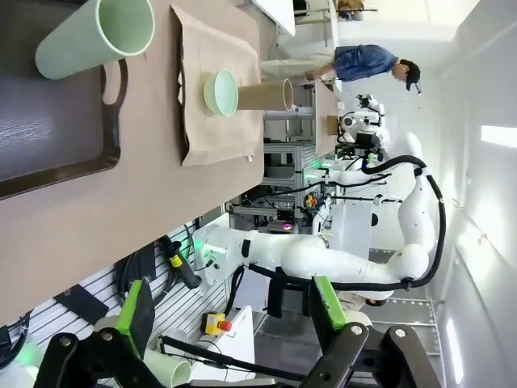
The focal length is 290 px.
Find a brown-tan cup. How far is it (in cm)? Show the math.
Location: (266, 96)
Opposite edges: (265, 82), (265, 109)
Apparent size = 109 - 82 = 27 px
Real size ≈ 7.2 cm
Distance = focal length · real size / apparent size = 290 · 7.2 / 27 = 77.3 cm
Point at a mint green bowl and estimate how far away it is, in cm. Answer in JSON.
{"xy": [220, 89], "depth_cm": 64.3}
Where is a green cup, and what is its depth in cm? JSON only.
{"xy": [119, 31], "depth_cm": 29.1}
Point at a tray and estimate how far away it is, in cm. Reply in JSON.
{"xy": [58, 125], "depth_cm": 33.9}
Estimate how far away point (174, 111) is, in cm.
58.7
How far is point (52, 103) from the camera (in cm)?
32.5
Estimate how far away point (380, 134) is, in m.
0.847
